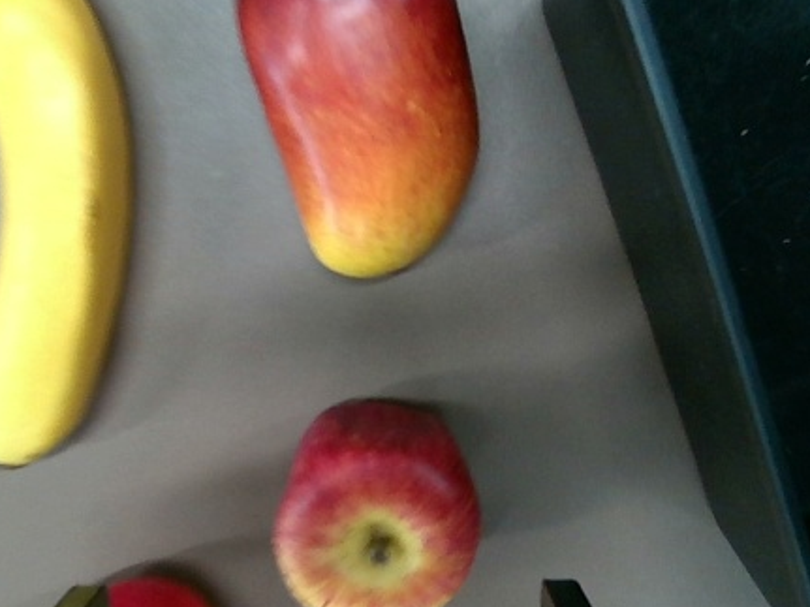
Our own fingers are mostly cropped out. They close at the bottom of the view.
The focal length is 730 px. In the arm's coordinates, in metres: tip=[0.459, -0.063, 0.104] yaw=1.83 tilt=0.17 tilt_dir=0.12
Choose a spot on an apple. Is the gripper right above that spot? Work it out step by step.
Apple: pixel (378, 512)
Going straight down, the gripper lands at: (345, 483)
Offset right in the picture ≈ 0.010 m
Offset up in the picture ≈ -0.009 m
Picture right, in the arm's axes = (cos(yaw), sin(yaw)) = (cos(1.83), sin(1.83)) = (-0.256, 0.967)
Picture up, in the arm's axes = (-sin(yaw), cos(yaw)) = (-0.967, -0.256)
Move = offset right × picture right + offset up × picture up = 0.010 × (-0.256, 0.967) + (-0.009) × (-0.967, -0.256) = (0.006, 0.012) m
Goal = tip + move = (0.459, -0.063) + (0.006, 0.012) = (0.465, -0.051) m
Length of the move = √(0.006² + 0.012²) = 0.013 m
Lined up (within 0.02 m)? 0.013 < 0.02, so yes
